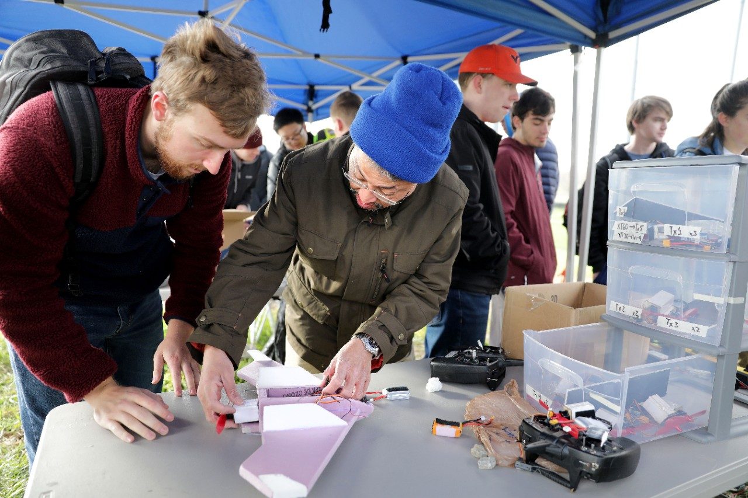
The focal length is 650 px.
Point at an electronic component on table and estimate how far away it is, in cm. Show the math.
Pixel: (576, 447)
Edge pixels: (519, 435), (637, 459)
Size in pixels = sqrt((637 - 519)^2 + (459 - 435)^2) = 120 px
Actual size: about 18.5 cm
Distance from the camera = focal length * actual size / size in pixels = 650 * 18.5 / 120 = 100.2 cm
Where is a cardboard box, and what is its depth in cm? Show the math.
Pixel: (548, 309)
Edge pixels: (501, 325), (604, 292)
Size in pixels = sqrt((604 - 501)^2 + (325 - 292)^2) = 108 px
Actual size: about 24.6 cm
Distance from the camera = focal length * actual size / size in pixels = 650 * 24.6 / 108 = 148.1 cm
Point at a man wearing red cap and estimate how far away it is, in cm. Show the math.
Pixel: (484, 199)
Edge pixels: (461, 345), (493, 44)
Size in pixels = sqrt((493 - 461)^2 + (345 - 44)^2) = 303 px
Actual size: about 92.4 cm
Distance from the camera = focal length * actual size / size in pixels = 650 * 92.4 / 303 = 198.2 cm
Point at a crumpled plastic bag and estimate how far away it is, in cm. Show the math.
Pixel: (502, 423)
Edge pixels: (488, 393), (554, 471)
Size in pixels = sqrt((554 - 488)^2 + (471 - 393)^2) = 102 px
Actual size: about 18.5 cm
Distance from the camera = focal length * actual size / size in pixels = 650 * 18.5 / 102 = 117.9 cm
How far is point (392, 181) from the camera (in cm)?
126.0
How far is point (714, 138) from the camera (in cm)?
231.3
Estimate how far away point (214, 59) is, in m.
1.07
